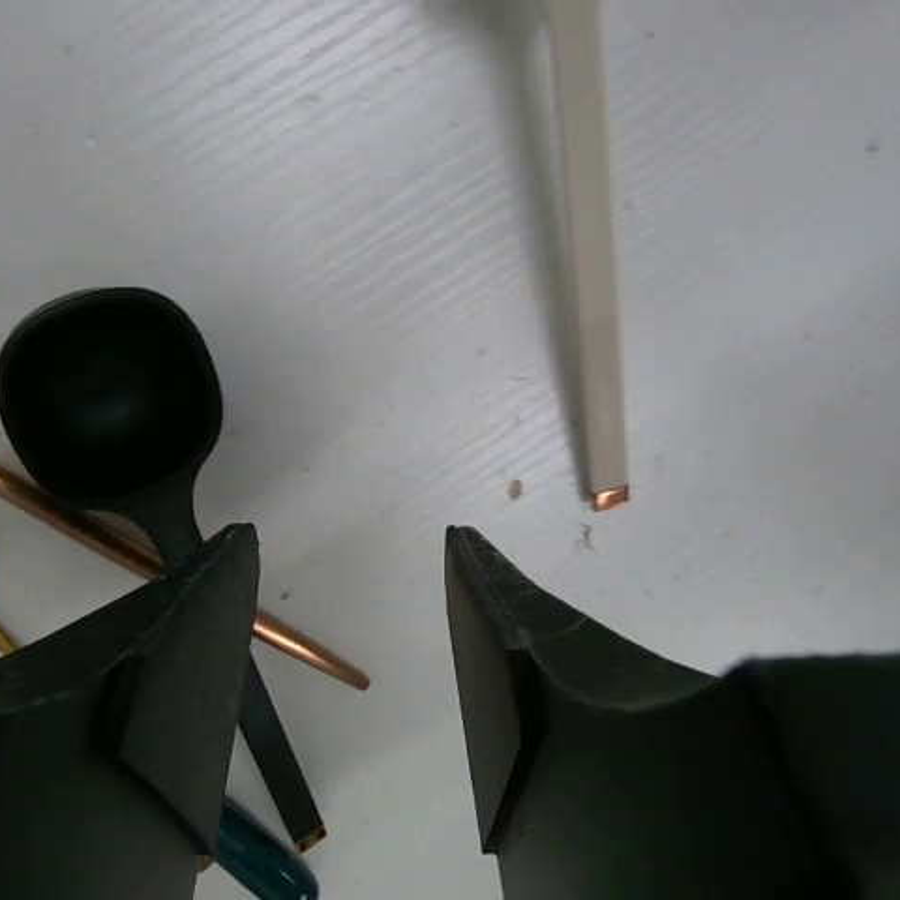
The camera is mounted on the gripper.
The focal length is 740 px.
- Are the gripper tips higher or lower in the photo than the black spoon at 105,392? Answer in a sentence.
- The gripper tips are lower in the photo.
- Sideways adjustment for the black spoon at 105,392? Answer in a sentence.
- The lateral offset of the black spoon at 105,392 from the gripper fingertips is 5.1 centimeters left.
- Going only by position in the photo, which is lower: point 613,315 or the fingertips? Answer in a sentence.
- The fingertips are lower in the photo.
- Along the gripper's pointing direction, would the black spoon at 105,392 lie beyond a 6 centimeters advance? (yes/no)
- no
